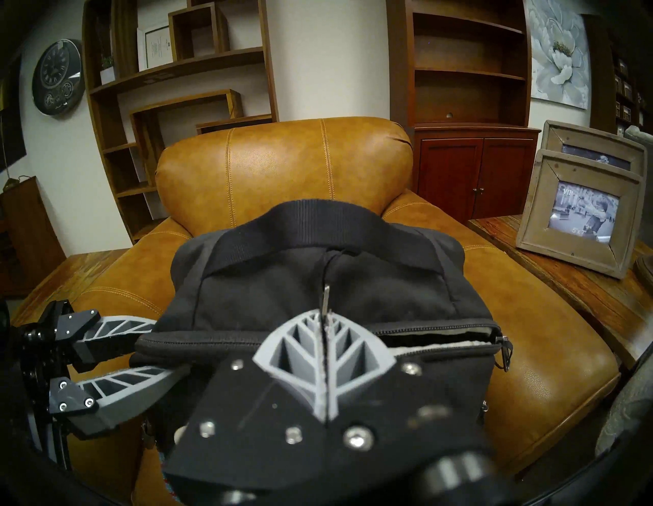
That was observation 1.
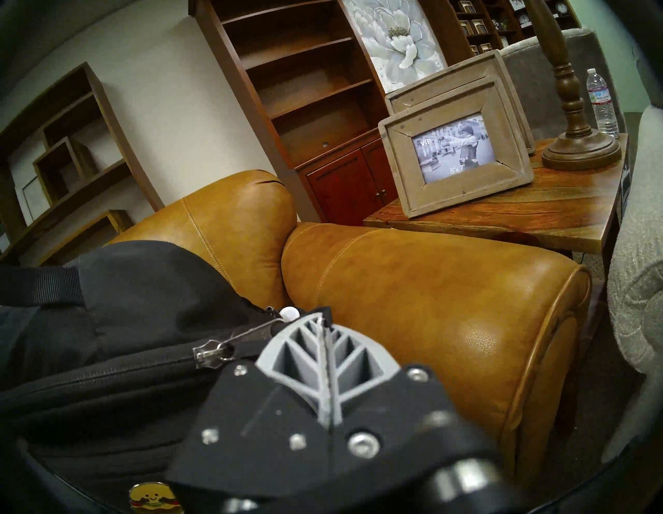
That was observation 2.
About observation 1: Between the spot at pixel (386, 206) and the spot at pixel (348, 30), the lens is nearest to the spot at pixel (386, 206).
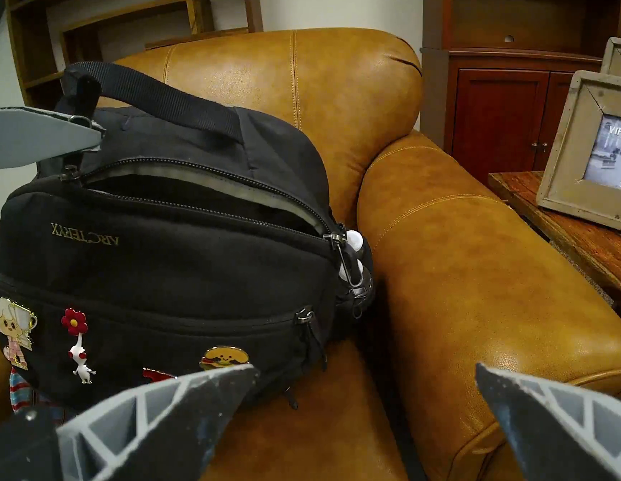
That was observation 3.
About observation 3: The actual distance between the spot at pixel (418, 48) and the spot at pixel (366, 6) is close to 31.8 centimeters.
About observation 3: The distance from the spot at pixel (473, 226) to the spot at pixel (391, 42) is 56.6 centimeters.
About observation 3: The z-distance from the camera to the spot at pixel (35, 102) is 156.2 centimeters.
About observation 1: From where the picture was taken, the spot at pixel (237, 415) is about 5.7 centimeters away.
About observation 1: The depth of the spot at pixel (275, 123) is 75.4 centimeters.
